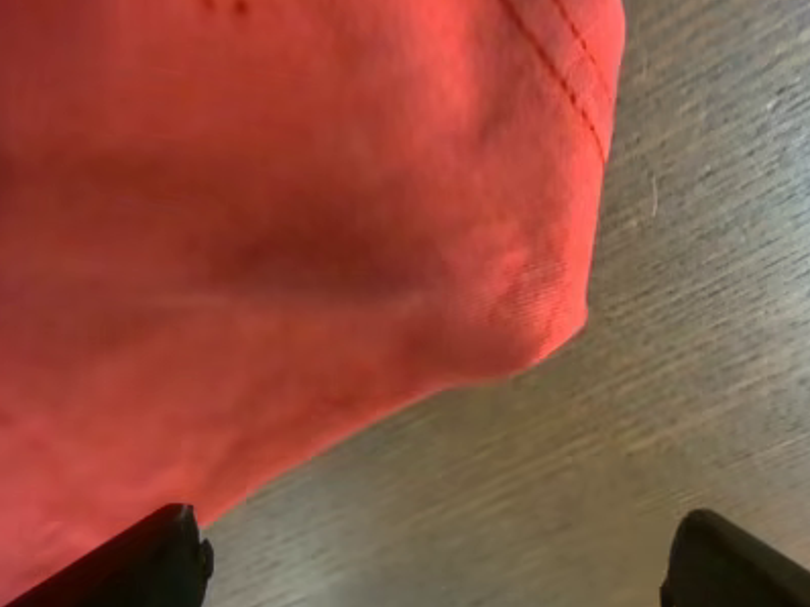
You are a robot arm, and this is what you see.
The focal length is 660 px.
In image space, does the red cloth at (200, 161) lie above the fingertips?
Yes.
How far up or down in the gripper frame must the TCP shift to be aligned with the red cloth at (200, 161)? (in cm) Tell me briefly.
Shift 4.3cm up.
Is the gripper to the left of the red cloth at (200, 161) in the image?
no
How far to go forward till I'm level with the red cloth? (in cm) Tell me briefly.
The red cloth is 5.2cm ahead.
